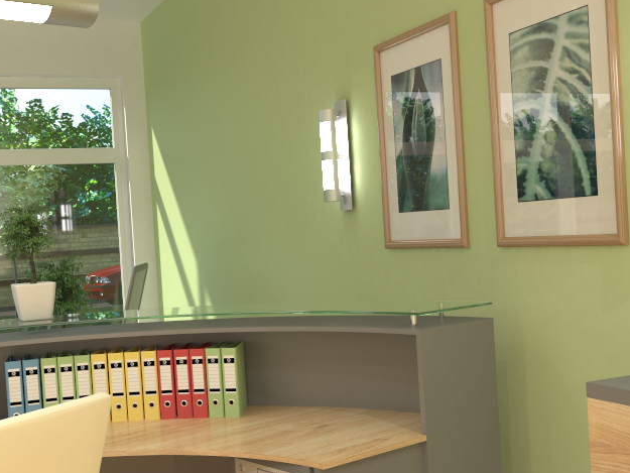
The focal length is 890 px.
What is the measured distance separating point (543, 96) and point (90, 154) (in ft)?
19.1

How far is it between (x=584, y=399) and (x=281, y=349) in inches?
48.8

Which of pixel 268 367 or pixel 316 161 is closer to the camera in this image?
pixel 268 367

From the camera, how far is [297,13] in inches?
206

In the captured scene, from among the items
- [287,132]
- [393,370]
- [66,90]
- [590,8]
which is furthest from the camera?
[66,90]

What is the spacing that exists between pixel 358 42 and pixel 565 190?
1724mm

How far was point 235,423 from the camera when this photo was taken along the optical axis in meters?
3.48

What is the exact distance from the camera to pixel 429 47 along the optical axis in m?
3.99

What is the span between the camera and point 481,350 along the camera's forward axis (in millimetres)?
3297

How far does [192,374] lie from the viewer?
361 centimetres

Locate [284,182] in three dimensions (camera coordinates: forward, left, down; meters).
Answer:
(5.56, 0.19, -0.34)

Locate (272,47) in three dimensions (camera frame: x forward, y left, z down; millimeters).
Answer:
(5606, 266, -1177)

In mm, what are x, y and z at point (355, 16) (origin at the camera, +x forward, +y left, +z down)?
(4606, -206, -1125)

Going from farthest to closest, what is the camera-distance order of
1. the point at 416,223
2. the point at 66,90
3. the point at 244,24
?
the point at 66,90 > the point at 244,24 > the point at 416,223

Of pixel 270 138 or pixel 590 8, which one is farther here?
pixel 270 138

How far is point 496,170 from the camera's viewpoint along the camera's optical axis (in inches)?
141

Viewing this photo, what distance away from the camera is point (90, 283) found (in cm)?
833

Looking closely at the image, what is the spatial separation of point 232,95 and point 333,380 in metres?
3.15

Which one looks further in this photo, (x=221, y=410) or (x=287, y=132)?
(x=287, y=132)

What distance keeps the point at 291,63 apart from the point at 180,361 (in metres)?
2.36

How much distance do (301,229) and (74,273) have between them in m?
3.65

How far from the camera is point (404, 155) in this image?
4235mm

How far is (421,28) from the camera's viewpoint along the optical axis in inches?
158
